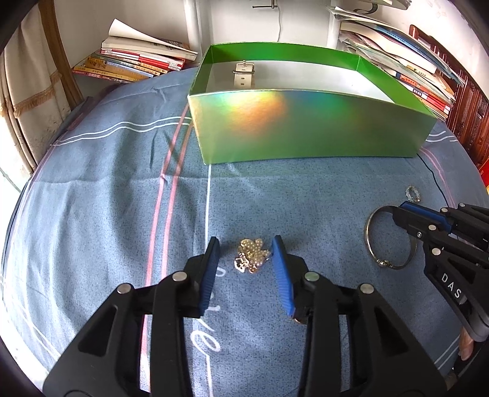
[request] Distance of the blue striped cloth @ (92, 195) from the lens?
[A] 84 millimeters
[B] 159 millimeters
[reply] B
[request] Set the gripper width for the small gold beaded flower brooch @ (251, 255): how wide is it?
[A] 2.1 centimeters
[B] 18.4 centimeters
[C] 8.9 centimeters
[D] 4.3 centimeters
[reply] A
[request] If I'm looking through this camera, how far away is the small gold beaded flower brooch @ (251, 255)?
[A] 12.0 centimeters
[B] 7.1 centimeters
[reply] A
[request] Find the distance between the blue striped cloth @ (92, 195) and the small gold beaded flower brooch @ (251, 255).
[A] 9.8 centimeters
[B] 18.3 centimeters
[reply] B
